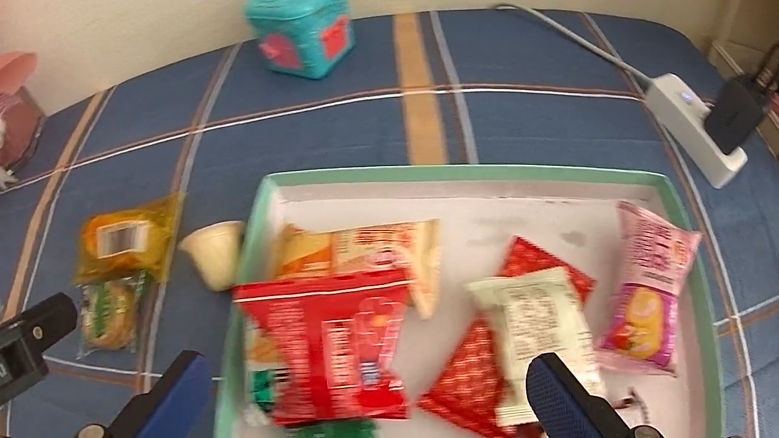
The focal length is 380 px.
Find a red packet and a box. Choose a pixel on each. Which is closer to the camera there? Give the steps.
Red packet: pixel (335, 329), depth ≈ 15.2 cm
Box: pixel (301, 25), depth ≈ 28.2 cm
Comparison: 15.2 < 28.2
Closer to the camera: red packet
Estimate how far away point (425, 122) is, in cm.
28.6
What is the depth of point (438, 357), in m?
0.207
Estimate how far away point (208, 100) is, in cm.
35.0
